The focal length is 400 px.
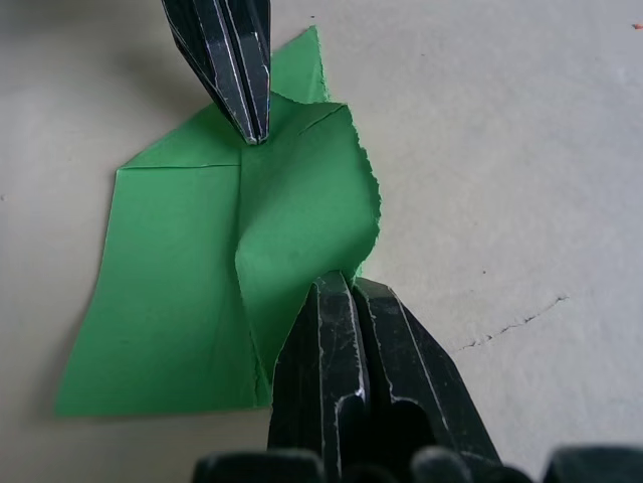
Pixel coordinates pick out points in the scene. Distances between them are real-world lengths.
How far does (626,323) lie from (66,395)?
0.464ft

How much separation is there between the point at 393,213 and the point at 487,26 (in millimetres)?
98

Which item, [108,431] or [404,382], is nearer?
[404,382]

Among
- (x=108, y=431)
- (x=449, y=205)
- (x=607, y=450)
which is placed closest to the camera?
(x=607, y=450)

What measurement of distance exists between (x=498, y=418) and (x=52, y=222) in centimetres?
13.7

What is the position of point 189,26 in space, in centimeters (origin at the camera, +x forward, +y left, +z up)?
(11.6, 4.0, 6.4)

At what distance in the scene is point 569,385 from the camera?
0.09 meters

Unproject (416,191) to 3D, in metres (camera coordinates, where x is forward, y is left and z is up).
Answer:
(0.121, -0.029, 0.015)

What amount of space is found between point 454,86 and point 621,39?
2.82 inches

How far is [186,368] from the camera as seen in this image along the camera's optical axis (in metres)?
0.10

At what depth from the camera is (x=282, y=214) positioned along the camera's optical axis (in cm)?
10.8

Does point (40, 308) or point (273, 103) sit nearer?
point (40, 308)

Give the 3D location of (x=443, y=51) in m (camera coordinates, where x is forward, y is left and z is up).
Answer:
(0.151, -0.047, 0.072)

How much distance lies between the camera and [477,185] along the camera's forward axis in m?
0.12

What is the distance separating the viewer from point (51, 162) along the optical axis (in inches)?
5.19

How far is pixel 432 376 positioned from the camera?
2.45 inches

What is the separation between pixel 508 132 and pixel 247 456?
0.413 ft

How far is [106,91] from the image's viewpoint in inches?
5.72

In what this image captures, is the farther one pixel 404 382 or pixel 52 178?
pixel 52 178

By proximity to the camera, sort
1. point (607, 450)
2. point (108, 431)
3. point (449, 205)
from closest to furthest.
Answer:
point (607, 450)
point (108, 431)
point (449, 205)

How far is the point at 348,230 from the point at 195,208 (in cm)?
5.1

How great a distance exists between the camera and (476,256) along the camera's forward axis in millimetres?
110

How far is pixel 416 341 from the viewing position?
2.70 inches
